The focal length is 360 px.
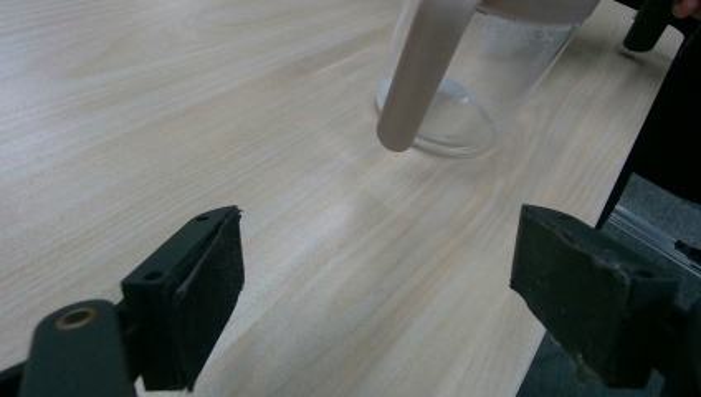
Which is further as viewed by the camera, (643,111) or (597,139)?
(643,111)

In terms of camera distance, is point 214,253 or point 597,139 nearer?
point 214,253

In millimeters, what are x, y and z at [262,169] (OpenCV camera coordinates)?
(-41, -14, 166)

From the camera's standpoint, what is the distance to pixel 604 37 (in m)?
0.350

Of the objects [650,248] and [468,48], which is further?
[650,248]

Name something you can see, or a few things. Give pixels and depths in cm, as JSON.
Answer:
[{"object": "jar", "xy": [472, 78], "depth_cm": 15.7}]

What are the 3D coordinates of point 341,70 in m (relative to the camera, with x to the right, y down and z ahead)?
(-0.006, -0.082, 0.229)

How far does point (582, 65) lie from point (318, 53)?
22.9 centimetres

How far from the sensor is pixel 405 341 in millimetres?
129

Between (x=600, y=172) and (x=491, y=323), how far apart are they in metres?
0.136

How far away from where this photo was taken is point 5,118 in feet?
0.515

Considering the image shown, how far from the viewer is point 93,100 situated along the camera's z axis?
17.3cm

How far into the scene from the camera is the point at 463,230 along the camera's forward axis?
0.543ft

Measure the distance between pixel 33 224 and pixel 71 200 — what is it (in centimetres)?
1.4

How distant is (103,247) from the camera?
0.425ft

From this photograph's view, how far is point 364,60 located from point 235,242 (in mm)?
186

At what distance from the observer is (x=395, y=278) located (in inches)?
5.66

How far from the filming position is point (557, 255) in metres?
0.078
